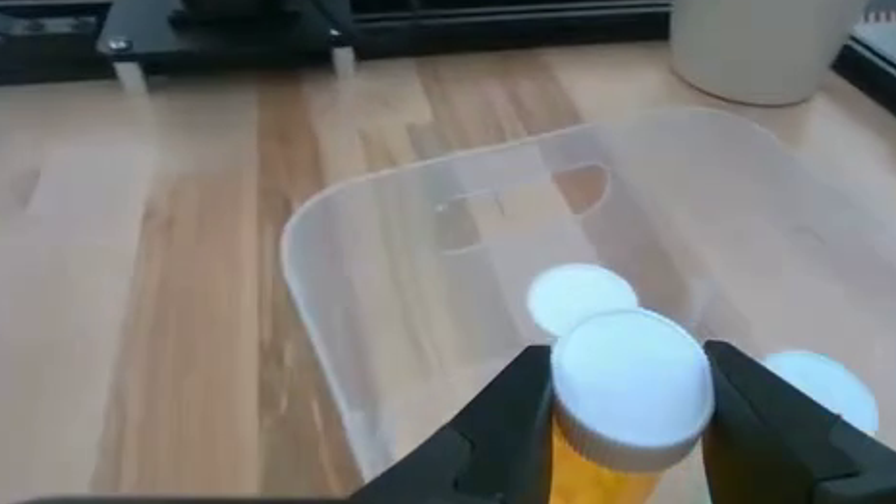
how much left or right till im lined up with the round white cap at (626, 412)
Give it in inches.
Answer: 0.1 inches to the right
